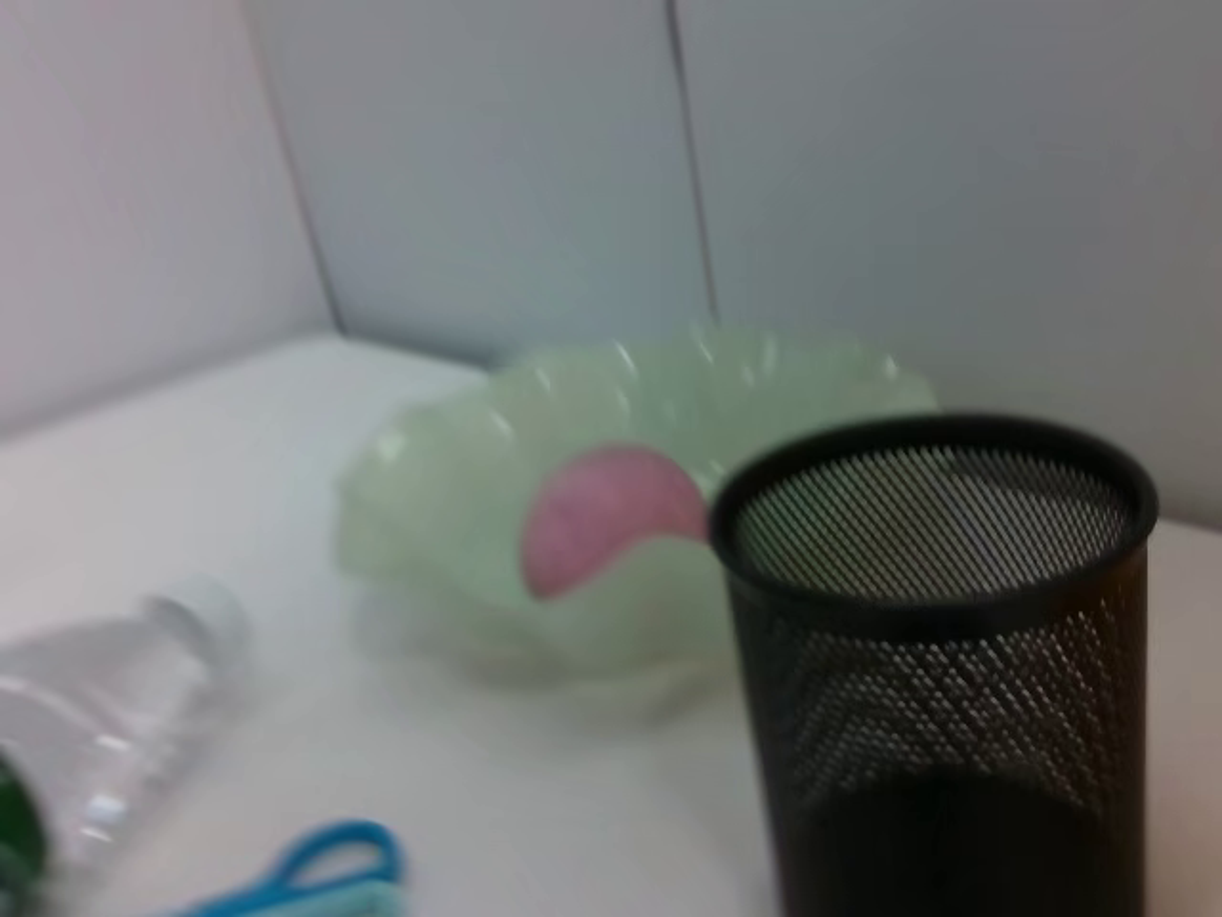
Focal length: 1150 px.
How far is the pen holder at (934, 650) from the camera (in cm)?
21.0
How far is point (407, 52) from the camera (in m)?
0.67
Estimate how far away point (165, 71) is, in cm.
76.1
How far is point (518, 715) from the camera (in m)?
0.37
